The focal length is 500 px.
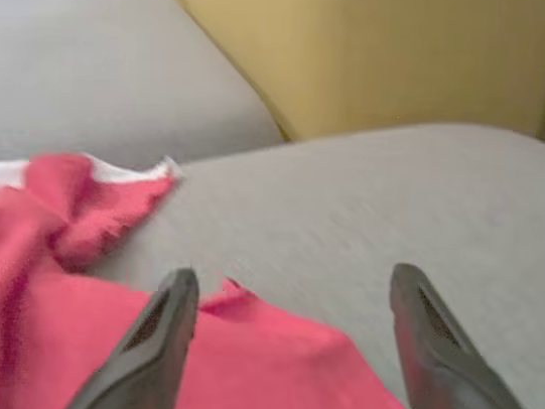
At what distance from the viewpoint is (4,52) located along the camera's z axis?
0.833m

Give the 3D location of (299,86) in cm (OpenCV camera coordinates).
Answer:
(3.4, -14.5, 62.4)

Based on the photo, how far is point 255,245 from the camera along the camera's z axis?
285 mm

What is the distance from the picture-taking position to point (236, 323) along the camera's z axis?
199mm

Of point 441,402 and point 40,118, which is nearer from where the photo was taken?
point 441,402

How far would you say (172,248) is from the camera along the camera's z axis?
11.29 inches

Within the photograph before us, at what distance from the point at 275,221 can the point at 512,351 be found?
0.501 feet

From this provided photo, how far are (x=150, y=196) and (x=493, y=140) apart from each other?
0.285 metres

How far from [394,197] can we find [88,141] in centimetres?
37.1

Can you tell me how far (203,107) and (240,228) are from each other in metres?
0.335

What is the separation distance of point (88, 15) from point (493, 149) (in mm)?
927

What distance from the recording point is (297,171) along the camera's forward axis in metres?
0.370

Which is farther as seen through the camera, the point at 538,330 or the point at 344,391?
the point at 538,330

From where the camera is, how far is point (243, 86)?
67.1 cm

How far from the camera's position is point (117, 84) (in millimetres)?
651

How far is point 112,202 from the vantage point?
12.72 inches

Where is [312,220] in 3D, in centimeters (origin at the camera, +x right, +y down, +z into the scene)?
(2.5, 1.0, 30.7)

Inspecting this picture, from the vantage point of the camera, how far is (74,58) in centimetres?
76.0

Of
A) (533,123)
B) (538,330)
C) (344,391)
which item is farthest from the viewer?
(533,123)

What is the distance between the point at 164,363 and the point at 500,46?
582mm

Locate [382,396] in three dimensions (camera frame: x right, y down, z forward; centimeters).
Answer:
(4.0, 7.0, 17.6)

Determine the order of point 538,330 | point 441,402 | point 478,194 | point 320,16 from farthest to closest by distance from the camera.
point 320,16 → point 478,194 → point 538,330 → point 441,402

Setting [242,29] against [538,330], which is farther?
[242,29]
